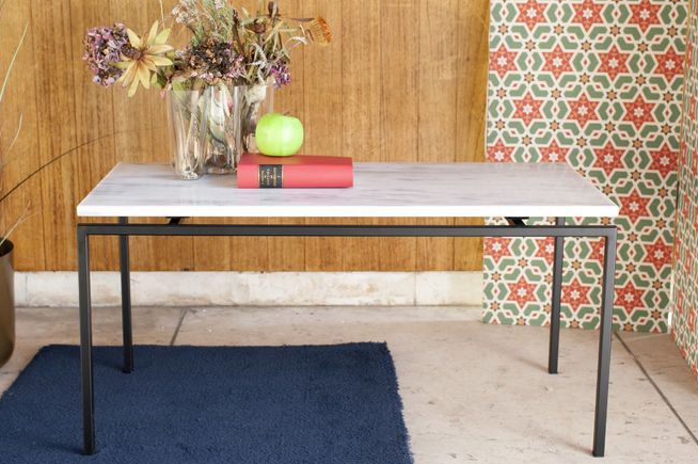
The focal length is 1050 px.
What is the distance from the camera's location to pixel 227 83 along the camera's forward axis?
9.84 feet

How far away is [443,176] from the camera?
3141 mm

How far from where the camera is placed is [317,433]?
9.98ft

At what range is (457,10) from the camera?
155 inches

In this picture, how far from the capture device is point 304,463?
2862mm

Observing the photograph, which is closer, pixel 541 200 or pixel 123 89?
pixel 541 200

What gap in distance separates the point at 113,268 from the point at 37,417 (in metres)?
1.10

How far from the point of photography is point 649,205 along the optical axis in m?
3.81

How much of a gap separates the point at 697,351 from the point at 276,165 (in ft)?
5.13

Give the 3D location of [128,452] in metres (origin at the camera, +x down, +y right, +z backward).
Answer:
(0.61, -0.61, -2.92)

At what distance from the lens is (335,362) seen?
3.58 metres

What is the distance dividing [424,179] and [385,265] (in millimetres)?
1108

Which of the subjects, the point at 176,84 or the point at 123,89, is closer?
the point at 176,84

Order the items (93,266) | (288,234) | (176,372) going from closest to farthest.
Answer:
(288,234) < (176,372) < (93,266)

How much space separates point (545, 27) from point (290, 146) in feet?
4.04

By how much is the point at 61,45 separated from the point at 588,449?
2398 mm

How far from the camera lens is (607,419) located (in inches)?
125

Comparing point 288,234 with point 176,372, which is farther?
point 176,372

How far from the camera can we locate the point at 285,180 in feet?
9.59

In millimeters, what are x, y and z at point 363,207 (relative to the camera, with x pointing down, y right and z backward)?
(-63, 37, -2691)

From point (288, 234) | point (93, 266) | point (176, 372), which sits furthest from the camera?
point (93, 266)

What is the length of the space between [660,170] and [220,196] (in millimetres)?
1767

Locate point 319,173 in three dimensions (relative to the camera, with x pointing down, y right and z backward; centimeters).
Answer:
(-16, -8, -292)
